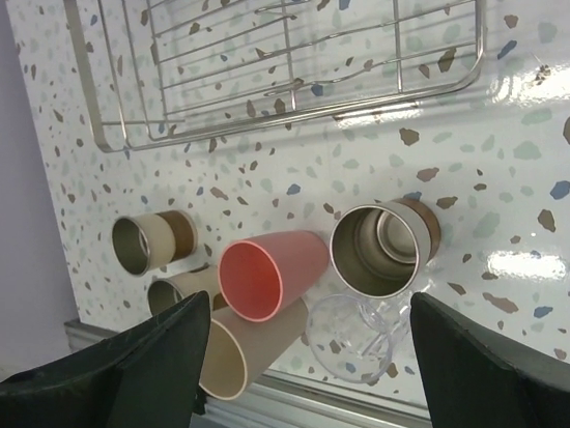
gripper tip distance to the rack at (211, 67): 42 centimetres.
claw tip to the red cup at (264, 287) distance: 28 centimetres.
gap fingertips the metal cup at (381, 241): 27 centimetres.
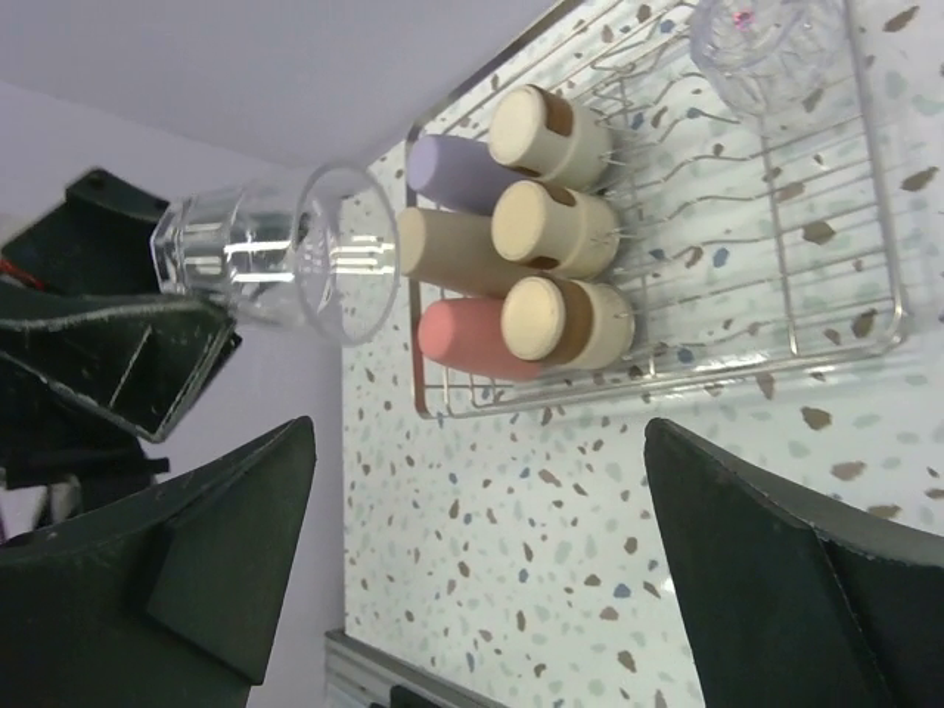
gripper tip distance to the dish rack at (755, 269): 36 centimetres.
claw tip to the beige cup at (555, 229) distance: 32 centimetres.
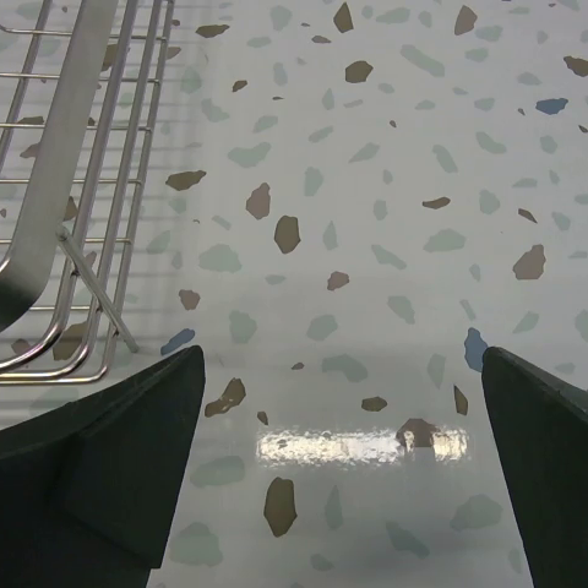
gripper tip distance to the rack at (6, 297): 9 centimetres.
